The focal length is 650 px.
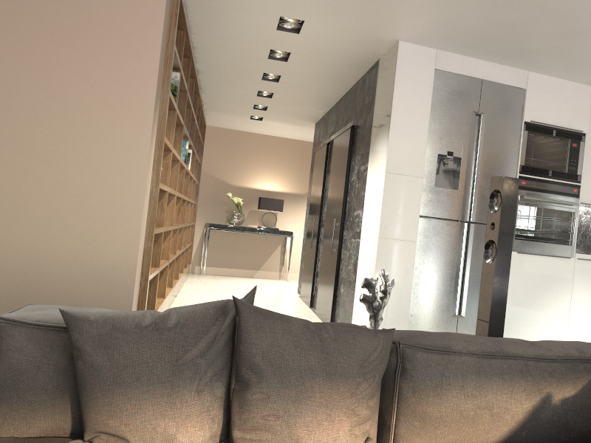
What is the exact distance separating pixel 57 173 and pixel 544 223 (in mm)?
3779

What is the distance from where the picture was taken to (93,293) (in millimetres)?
4083

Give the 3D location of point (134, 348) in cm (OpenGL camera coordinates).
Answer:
(-38, -30, -162)

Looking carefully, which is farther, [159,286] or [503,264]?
[159,286]

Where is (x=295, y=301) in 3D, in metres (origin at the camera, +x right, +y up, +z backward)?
(0.01, -1.04, -8.50)

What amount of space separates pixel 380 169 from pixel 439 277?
99 cm

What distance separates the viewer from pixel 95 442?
158cm

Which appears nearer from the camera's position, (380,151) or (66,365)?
(66,365)

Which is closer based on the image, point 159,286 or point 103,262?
point 103,262

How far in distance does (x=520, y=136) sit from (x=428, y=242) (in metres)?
1.25

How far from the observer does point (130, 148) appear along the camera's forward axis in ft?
13.5

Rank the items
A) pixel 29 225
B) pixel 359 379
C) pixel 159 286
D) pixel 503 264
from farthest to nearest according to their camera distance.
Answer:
pixel 159 286 > pixel 29 225 > pixel 503 264 > pixel 359 379

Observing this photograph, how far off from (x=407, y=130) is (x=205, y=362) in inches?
146

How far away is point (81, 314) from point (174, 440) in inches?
15.1

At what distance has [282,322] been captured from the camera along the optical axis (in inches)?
65.0

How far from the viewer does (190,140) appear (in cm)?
759

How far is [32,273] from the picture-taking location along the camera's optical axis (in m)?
4.05

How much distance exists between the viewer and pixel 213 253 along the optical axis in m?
11.4

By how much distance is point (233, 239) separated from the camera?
11448 mm

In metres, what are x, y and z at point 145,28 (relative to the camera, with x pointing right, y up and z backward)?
(-0.89, 1.16, -4.11)

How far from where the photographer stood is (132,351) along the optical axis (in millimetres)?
1620

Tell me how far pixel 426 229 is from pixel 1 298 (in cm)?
294

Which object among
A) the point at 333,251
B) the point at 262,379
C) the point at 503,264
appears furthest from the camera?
the point at 333,251
